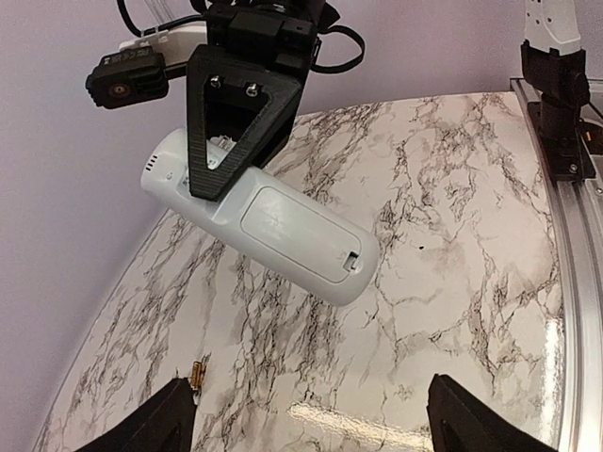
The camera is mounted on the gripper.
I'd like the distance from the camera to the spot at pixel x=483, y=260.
30.5 centimeters
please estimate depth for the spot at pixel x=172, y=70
17.9 centimeters
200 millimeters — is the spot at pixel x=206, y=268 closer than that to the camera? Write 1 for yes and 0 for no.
0
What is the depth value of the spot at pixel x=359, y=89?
66.3 centimeters
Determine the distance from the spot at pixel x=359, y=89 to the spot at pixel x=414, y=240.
44.9 centimeters
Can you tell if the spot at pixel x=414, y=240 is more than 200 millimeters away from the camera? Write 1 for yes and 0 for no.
1
